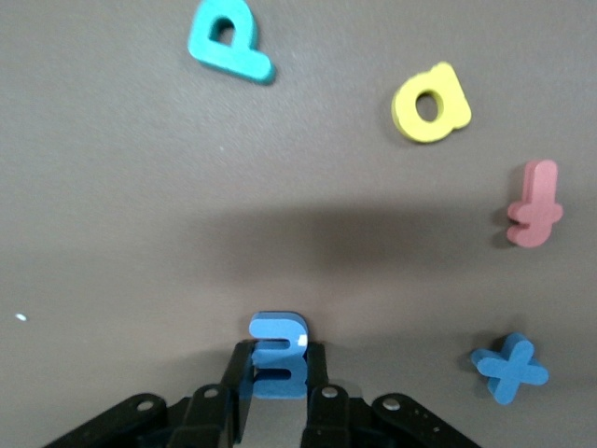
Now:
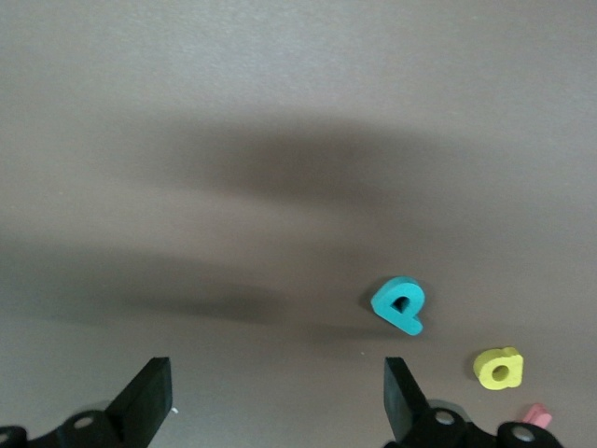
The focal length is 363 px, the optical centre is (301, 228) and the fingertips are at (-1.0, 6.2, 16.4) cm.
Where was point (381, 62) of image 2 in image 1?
out of view
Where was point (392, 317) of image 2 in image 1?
[219, 57]
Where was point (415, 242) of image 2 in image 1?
out of view
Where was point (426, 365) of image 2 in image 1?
[312, 131]
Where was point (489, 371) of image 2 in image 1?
[409, 108]
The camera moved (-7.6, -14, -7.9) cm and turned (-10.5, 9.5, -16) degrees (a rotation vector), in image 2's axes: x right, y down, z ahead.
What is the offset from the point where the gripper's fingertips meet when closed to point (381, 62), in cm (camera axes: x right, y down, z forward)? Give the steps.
In image 1: out of view, so can't triangulate
Depth ~ 15.2 cm
Right of the camera = (x - centre x) * depth / focal length = (381 - 301) * 15.2 / 363 = 3.3 cm
Down from the camera = (y - centre y) * depth / focal length = (62 - 228) * 15.2 / 363 = -7.0 cm
From the fingertips = (right, down, depth) - fingertips = (3.3, -7.0, 15.2) - (-1.0, 6.2, 16.4) = (4.3, -13.2, -1.2) cm
Between the fingers? no
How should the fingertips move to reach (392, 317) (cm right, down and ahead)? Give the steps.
In image 1: (219, 57)
Lens distortion: small
With the camera's turn undone = (219, 57) rotated by (10.5, -9.5, 16) degrees = (210, -72)
Shift in y = -72 - 317 = -389 px
Pixels from centre = -72 - 228 = -300 px
Depth = (focal length * move down - pixels from centre * move ahead) / shift = (363 * (-14) - (-300) * (-7.9)) / (-389) = (-5082 - 2370) / (-389) = -7452 / (-389) = 19.2 cm
Right of the camera = (x - centre x) * depth / focal length = (392 - 301) * 19.2 / 363 = 4.8 cm
Down from the camera = (y - centre y) * depth / focal length = (317 - 228) * 19.2 / 363 = 4.7 cm
From the fingertips = (right, down, depth) - fingertips = (4.8, 4.7, 19.2) - (-1.0, 6.2, 16.4) = (5.8, -1.5, 2.8) cm
Between the fingers? no
